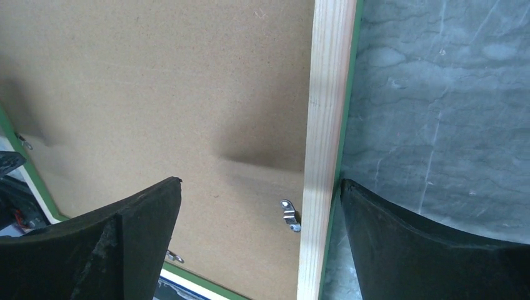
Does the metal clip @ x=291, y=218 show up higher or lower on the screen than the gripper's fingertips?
Lower
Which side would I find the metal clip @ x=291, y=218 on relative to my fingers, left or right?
Right
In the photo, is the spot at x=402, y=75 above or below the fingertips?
Above
